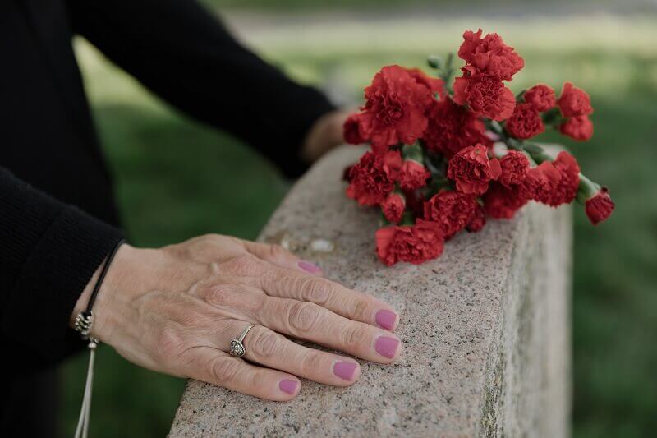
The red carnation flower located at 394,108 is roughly 5 centimetres across.
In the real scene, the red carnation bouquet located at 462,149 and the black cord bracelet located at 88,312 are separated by 25 centimetres, point to point.
